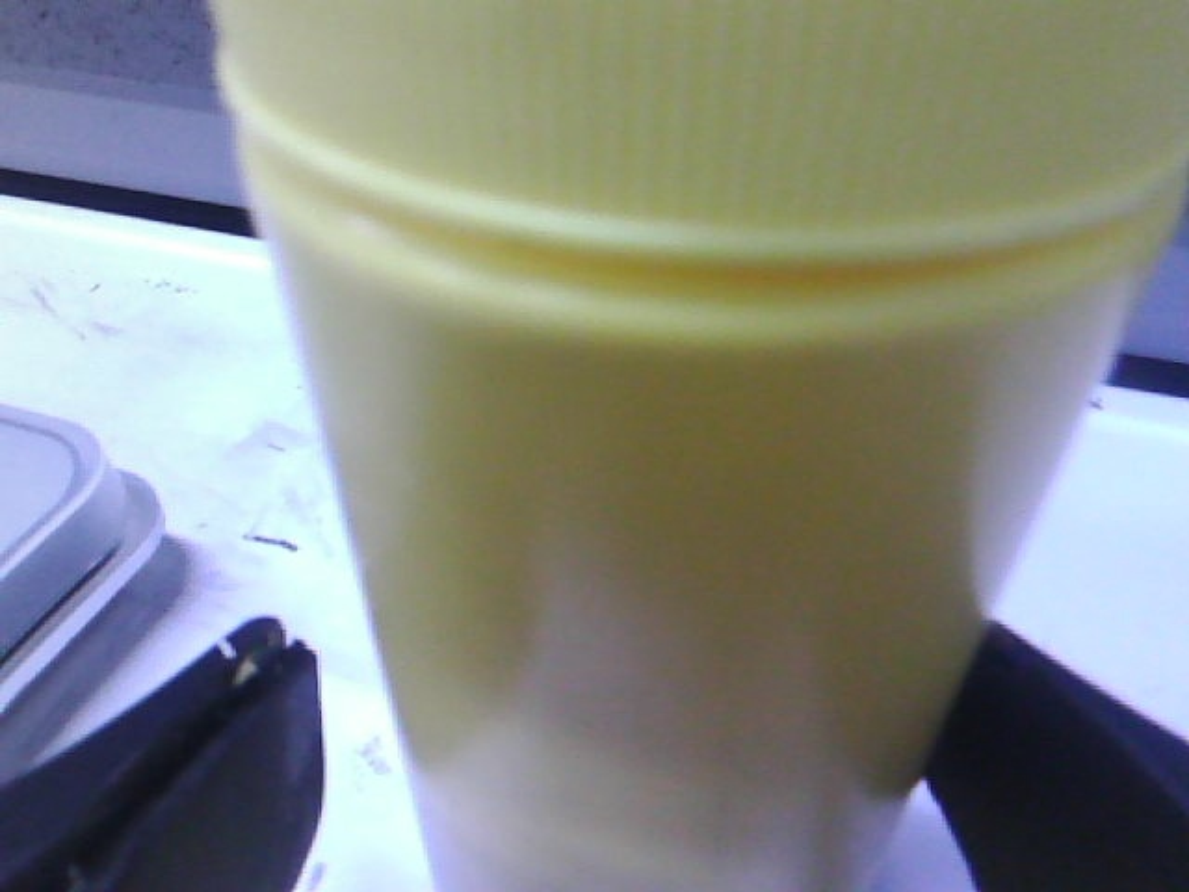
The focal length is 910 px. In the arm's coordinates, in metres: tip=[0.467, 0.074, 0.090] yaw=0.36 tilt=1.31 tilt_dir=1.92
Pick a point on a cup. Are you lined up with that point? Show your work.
Cup: at (708, 314)
Where the gripper would land, going straight down: (612, 675)
Gap right in the image ≈ 0.007 m
Gap up in the image ≈ -0.004 m
Image right, in the arm's axes = (cos(yaw), sin(yaw)) = (cos(0.36), sin(0.36)) = (0.936, 0.352)
Image up, in the arm's axes = (-sin(yaw), cos(yaw)) = (-0.352, 0.936)
Move = gap right × image right + gap up × image up = 0.007 × (0.936, 0.352) + (-0.004) × (-0.352, 0.936) = (0.008, -0.001) m
Goal = tip + move = (0.467, 0.074) + (0.008, -0.001) = (0.475, 0.073) m
Length of the move = √(0.008² + (-0.001)²) = 0.008 m
Lined up (within 0.02 m)? 0.008 < 0.02, so yes
